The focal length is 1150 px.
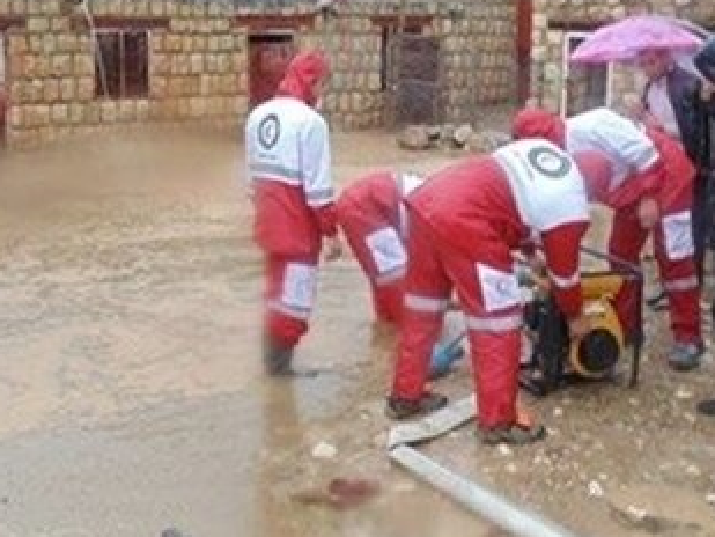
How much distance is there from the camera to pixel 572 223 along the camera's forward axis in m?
5.04

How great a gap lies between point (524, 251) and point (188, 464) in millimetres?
1986

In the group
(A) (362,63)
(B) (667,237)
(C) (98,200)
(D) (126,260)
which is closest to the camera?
(B) (667,237)

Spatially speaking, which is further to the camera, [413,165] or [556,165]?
[413,165]

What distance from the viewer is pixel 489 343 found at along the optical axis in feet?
16.7

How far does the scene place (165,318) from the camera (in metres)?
7.61

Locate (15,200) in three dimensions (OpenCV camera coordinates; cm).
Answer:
(-370, -73, 1217)

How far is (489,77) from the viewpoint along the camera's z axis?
20294 millimetres

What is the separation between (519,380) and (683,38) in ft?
8.56

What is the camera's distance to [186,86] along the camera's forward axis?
52.8ft

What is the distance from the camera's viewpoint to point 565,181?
16.4 feet

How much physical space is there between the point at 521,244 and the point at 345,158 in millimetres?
10180

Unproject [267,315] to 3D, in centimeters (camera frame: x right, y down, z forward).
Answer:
(-49, 26, 625)

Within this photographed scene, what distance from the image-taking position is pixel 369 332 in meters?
7.17

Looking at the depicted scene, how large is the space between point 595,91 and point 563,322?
32.0ft

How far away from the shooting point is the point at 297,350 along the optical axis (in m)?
6.79

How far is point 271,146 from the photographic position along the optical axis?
5.94m

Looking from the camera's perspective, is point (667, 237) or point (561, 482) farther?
point (667, 237)

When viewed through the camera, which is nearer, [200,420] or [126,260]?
[200,420]

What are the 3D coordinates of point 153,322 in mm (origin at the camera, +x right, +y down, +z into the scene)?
(-1338, 355, 7503)

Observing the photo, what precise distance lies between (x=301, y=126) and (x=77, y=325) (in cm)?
246

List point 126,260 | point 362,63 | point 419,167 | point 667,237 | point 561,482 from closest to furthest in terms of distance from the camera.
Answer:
1. point 561,482
2. point 667,237
3. point 126,260
4. point 419,167
5. point 362,63

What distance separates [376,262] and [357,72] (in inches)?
470
